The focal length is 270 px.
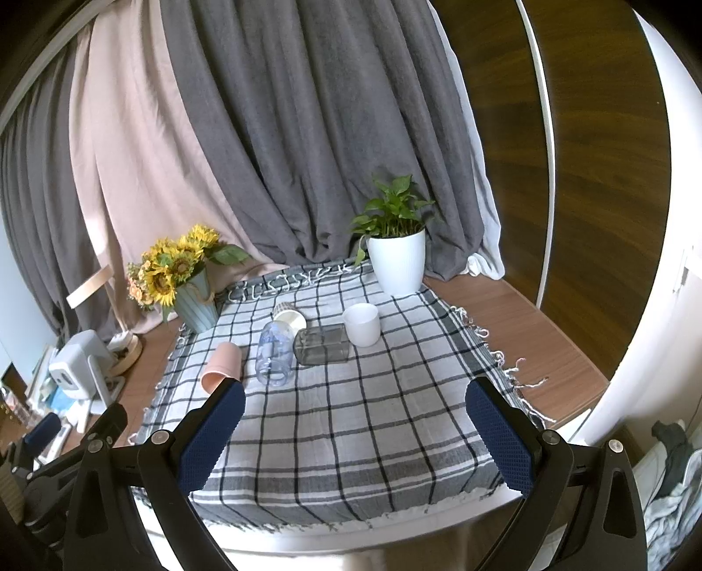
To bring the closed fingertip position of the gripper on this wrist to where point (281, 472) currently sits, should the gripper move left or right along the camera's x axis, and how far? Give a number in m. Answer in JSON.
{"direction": "left", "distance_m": 0.102}

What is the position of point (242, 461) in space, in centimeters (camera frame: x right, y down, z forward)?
(-16.8, 23.9, 32.8)

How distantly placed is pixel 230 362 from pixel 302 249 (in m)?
0.401

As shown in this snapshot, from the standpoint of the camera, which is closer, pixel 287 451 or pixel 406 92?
pixel 287 451

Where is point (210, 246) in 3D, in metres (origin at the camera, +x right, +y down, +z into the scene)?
(-0.371, -0.142, 0.618)

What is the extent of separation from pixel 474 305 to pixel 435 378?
0.752 ft

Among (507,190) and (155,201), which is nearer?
(507,190)

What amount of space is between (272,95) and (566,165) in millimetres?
657

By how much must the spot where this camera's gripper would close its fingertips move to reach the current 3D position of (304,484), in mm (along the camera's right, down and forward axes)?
(-67, 203, 163)

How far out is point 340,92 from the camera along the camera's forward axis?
51.6 cm

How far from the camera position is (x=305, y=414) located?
39.5 centimetres

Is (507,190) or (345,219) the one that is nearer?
(507,190)

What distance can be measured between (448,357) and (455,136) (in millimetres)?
464

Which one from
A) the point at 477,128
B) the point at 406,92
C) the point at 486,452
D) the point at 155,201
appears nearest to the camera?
the point at 486,452

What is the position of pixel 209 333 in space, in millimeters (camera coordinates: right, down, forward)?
(-388, 84, 646)

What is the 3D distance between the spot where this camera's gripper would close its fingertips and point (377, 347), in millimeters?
376

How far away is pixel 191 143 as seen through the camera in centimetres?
55.5

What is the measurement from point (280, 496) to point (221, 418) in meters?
0.290

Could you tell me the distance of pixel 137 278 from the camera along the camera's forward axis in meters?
0.487

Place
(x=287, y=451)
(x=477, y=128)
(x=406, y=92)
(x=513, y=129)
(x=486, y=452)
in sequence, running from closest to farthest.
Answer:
1. (x=486, y=452)
2. (x=287, y=451)
3. (x=513, y=129)
4. (x=406, y=92)
5. (x=477, y=128)

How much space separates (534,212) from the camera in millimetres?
437

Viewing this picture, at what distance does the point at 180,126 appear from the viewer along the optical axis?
514mm

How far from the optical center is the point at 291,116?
1.770 ft

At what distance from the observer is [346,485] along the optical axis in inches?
11.26

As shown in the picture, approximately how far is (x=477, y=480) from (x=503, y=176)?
1.941 feet

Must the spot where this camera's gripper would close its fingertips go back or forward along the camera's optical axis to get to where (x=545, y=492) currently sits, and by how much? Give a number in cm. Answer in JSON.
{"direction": "back", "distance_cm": 8.7}

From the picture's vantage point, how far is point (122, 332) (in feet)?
2.078
